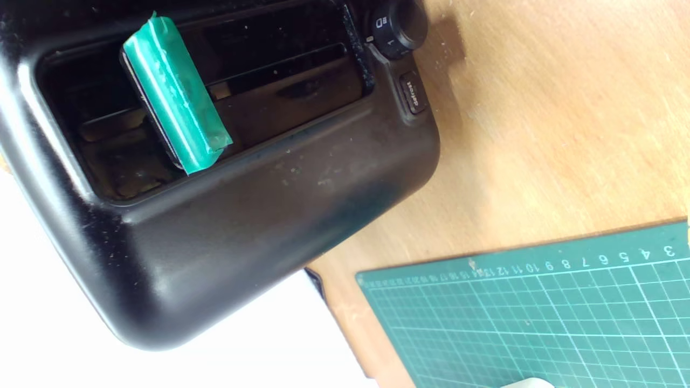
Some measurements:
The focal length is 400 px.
> Which is closer to the camera if you compare the dial located at (395, 27) and the surface at (325, 372)?
The dial located at (395, 27).
> Which is closer to the camera if you compare the surface at (54, 284) and the surface at (339, 367)?
The surface at (54, 284).
> Which is closer to the camera if you compare the surface at (169, 223) and the surface at (348, 370)?
The surface at (169, 223).
> Which is closer to the camera if you compare the surface at (42, 364) and the surface at (317, 363)?
The surface at (42, 364).
> Say how far the dial located at (395, 27) is from the surface at (54, 284). Answer in centimeters. Round it.
56 cm.
> What's the as-the-crow-flies distance from the surface at (42, 364) to the surface at (339, 367)? Answer in centimeters. Round it.
41 cm.
> How far are the surface at (169, 223) and the surface at (317, 363) from each other? Answer in centimeters. Round it.
50 cm.
